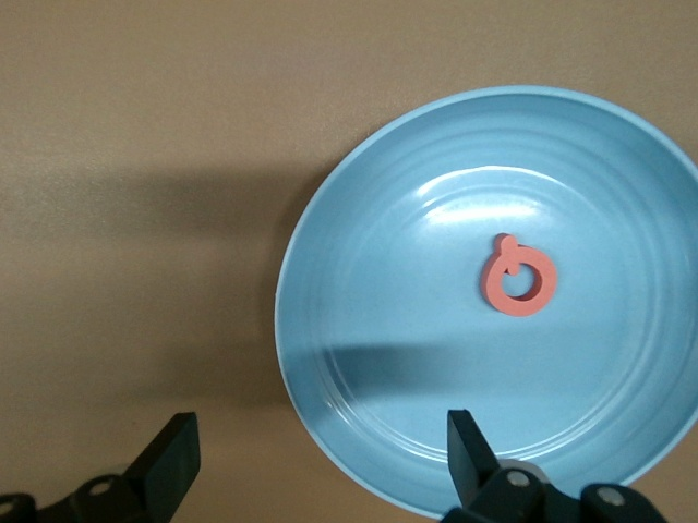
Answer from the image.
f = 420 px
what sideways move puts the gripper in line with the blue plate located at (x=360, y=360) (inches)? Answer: 0.6 in right
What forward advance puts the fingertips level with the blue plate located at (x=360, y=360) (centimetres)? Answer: 4.2 cm
